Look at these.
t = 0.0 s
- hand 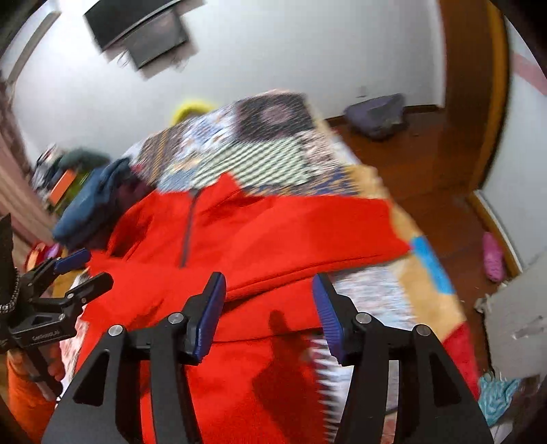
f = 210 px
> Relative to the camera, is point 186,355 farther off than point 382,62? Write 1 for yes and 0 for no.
0
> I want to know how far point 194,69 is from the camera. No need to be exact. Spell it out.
forty inches
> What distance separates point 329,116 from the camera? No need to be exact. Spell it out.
fifty-four inches
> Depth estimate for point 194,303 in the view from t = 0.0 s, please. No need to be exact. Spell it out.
three inches
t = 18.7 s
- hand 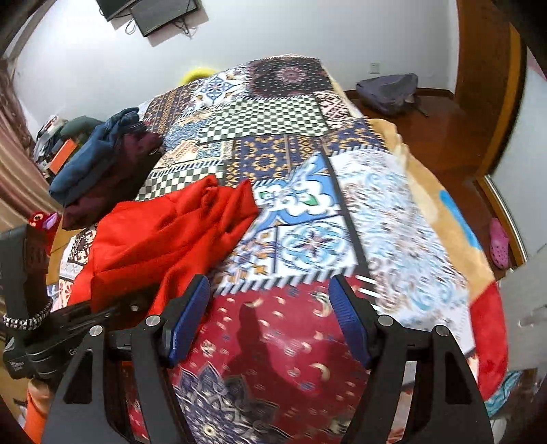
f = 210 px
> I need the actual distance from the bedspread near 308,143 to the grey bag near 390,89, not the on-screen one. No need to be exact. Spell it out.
forty-five inches
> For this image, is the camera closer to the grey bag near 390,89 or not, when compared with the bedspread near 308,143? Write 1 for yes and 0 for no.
0
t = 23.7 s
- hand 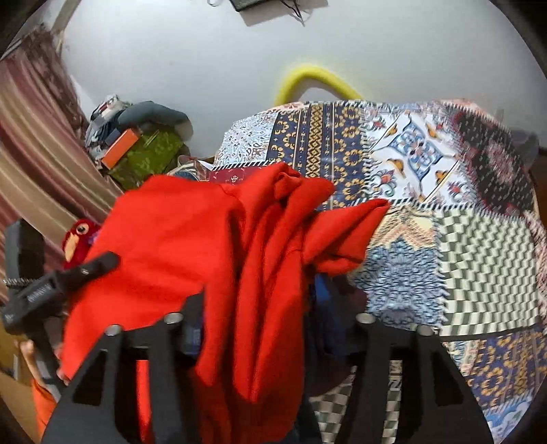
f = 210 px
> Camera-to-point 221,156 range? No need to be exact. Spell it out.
seventeen inches
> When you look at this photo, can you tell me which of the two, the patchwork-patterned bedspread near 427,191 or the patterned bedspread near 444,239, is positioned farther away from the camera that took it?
the patchwork-patterned bedspread
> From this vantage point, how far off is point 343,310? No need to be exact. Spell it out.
three inches
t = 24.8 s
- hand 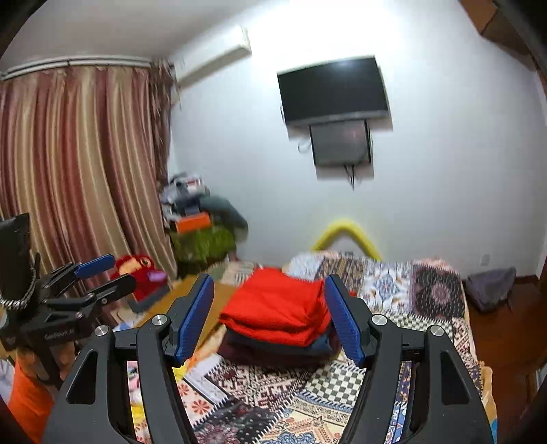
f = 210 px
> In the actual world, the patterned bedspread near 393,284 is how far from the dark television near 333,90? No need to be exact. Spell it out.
forty-six inches
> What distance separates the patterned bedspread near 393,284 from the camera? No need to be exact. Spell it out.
twenty-five inches
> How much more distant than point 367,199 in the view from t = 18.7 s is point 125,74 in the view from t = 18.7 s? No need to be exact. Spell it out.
twenty-nine inches
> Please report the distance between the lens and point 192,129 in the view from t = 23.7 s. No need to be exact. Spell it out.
fifty-four inches
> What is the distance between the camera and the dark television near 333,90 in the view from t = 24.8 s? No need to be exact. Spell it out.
forty-three inches
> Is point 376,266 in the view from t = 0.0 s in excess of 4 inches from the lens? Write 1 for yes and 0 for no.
1
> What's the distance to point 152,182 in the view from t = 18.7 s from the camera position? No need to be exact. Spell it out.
fifteen inches
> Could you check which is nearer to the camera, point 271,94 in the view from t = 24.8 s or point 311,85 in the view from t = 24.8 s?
point 311,85 in the view from t = 24.8 s
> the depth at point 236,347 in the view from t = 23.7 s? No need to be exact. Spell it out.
three inches
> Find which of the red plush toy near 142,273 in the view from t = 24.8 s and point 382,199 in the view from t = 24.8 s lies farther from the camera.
point 382,199 in the view from t = 24.8 s
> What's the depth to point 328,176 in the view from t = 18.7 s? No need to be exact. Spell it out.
nine inches
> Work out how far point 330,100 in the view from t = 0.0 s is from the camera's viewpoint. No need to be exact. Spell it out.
fifty inches
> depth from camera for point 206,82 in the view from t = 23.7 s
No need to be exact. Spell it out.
forty inches
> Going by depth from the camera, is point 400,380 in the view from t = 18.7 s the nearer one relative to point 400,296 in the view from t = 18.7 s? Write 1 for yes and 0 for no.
1
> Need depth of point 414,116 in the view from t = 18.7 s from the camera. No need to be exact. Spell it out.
forty inches
